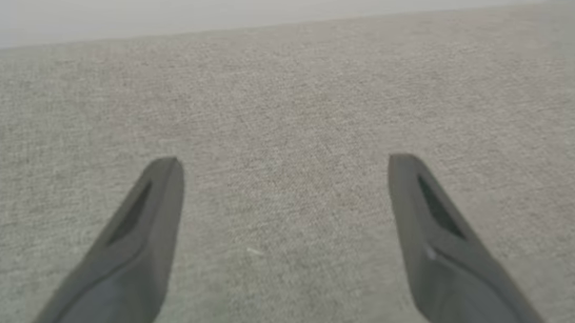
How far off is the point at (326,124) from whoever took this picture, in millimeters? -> About 219 millimeters.
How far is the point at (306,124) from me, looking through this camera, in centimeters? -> About 21.8 centimeters.
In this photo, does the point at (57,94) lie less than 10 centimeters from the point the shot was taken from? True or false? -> False.
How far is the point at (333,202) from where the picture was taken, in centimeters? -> About 18.6 centimeters.
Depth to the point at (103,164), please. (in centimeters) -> About 19.5 centimeters.
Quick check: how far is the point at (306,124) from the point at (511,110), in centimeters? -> About 9.5 centimeters.
